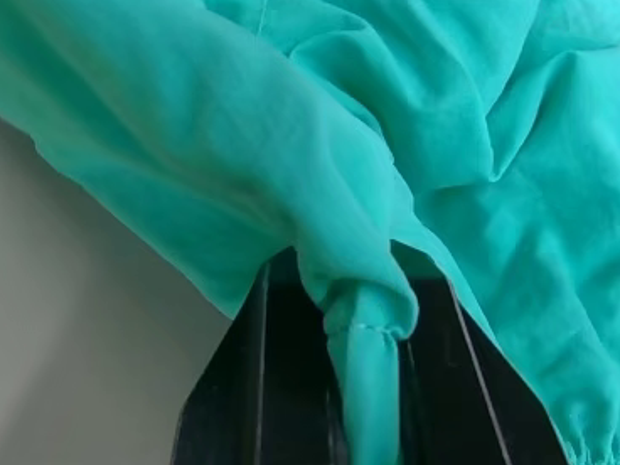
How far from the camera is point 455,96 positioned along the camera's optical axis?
0.398 ft

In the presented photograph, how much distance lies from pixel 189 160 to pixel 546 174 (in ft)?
0.294

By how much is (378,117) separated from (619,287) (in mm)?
61

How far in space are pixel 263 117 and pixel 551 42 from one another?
106mm

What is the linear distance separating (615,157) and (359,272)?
102mm

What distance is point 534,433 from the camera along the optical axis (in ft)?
0.199

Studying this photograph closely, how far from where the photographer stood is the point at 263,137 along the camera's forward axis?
70mm

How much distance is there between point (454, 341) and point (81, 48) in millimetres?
56

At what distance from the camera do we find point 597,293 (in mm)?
131

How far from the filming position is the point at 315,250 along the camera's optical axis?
6.6 centimetres

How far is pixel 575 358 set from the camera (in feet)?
0.391

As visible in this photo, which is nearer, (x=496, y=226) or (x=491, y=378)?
(x=491, y=378)

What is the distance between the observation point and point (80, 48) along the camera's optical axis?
8.1 centimetres

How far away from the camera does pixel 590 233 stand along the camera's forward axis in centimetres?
13.6

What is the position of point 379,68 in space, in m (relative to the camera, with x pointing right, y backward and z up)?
(0.012, -0.116, 0.029)

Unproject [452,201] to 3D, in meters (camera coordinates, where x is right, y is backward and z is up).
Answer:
(0.029, -0.133, 0.006)

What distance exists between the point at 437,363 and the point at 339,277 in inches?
0.49

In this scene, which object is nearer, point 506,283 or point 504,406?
point 504,406

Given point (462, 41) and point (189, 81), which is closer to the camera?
point (189, 81)

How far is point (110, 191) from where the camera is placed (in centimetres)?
10.3

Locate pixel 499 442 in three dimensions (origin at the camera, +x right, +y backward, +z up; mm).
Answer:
(17, -59, -18)
